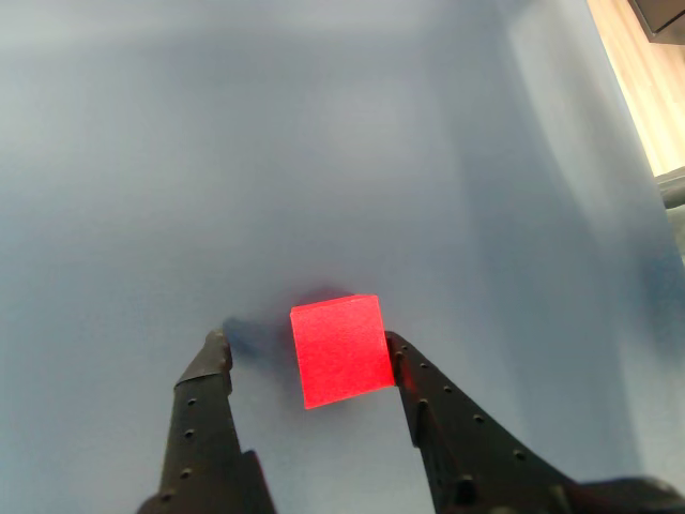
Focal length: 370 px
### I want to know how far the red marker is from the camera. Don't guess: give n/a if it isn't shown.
n/a

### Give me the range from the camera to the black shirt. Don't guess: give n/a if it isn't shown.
n/a

### Locate a small red cube and estimate the distance from the camera (cm). Don't guess: give n/a if it isn't shown.
(336, 348), 13.1 cm

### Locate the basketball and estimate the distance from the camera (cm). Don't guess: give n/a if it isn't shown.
n/a

